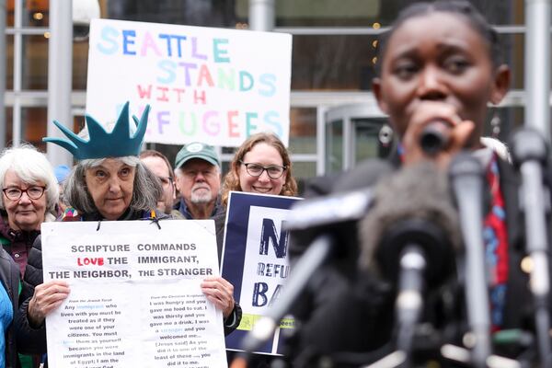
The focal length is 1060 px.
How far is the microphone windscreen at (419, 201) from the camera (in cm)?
178.3
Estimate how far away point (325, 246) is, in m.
1.882
